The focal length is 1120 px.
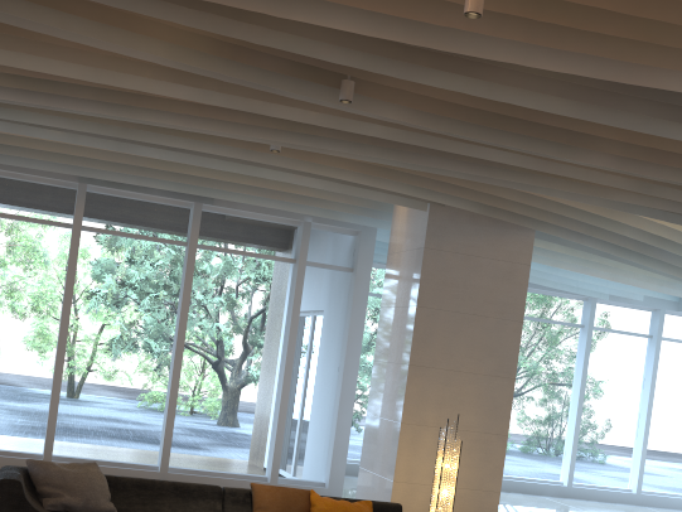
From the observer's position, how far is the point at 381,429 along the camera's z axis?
12.3 metres

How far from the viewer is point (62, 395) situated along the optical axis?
43.9ft

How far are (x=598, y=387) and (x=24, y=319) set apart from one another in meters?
10.5

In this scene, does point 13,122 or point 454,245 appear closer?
point 13,122

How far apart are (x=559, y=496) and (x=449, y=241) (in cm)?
867

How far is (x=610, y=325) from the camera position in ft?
64.7

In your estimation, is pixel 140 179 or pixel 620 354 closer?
pixel 140 179

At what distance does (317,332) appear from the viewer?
14283 mm

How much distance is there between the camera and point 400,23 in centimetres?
603

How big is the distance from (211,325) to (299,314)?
3.63 ft

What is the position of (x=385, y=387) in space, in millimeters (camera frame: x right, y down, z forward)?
(494, 1473, 12419)

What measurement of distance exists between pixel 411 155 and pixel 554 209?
3.07 meters

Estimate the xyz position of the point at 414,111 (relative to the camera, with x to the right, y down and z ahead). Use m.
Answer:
(0.51, -0.99, 7.89)

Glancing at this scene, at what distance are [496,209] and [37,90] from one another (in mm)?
4911

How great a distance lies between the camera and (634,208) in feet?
33.9

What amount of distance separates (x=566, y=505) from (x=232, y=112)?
36.4 feet

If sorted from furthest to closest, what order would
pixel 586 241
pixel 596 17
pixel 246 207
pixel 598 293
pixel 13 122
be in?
pixel 598 293 > pixel 246 207 > pixel 586 241 > pixel 13 122 > pixel 596 17

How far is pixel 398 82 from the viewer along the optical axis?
765cm

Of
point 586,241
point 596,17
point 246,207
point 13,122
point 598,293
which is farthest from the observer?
point 598,293

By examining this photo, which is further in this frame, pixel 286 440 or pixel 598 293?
pixel 598 293

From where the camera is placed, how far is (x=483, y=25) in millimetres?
5975

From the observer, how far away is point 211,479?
13.6 meters

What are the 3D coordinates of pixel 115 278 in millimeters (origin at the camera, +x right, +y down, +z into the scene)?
(-2734, 276, 13640)
